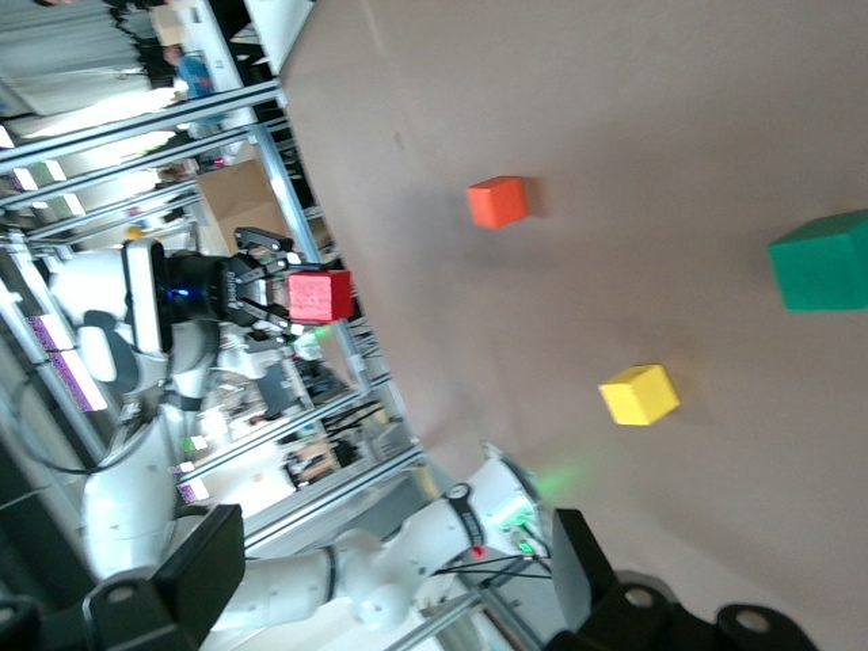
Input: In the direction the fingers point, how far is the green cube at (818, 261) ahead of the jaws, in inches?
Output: The green cube at (818, 261): 6.4 inches.
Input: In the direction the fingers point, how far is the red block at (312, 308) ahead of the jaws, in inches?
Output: The red block at (312, 308): 13.2 inches.
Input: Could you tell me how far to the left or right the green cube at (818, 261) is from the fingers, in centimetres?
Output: I'd say 24.6 centimetres right.
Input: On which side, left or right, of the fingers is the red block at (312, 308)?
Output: Hmm, left.
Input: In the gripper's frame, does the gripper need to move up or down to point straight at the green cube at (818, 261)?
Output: Shift up.
